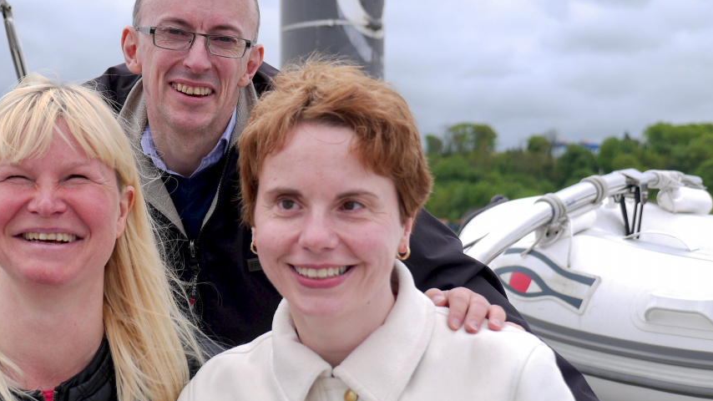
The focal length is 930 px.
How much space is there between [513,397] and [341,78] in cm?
64

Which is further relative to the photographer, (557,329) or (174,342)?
(557,329)

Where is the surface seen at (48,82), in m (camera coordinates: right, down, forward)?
(-0.66, -0.25, 1.94)

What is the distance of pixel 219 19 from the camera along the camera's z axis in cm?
285

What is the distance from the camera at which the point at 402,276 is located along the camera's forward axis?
183 centimetres

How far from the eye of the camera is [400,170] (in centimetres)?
170

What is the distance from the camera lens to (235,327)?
2.75m

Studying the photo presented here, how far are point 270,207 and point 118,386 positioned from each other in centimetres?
52

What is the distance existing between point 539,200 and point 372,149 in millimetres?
3687

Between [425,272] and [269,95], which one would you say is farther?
[425,272]

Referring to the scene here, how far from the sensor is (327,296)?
167cm

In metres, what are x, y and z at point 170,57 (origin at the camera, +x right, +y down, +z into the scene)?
(-0.57, -0.44, 2.81)

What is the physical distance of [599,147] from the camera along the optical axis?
9.39 metres

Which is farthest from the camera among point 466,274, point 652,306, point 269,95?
point 652,306

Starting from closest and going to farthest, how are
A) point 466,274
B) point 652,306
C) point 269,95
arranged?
point 269,95, point 466,274, point 652,306

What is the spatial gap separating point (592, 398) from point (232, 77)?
1405 mm

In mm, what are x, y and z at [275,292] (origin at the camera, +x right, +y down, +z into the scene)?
(-242, 275, 2747)

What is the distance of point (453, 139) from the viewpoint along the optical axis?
57.7 ft

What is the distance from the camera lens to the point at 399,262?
6.16 ft

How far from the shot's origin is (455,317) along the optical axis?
5.91 feet

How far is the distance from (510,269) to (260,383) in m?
3.94

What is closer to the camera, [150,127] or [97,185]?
[97,185]

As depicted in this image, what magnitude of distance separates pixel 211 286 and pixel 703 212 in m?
5.02
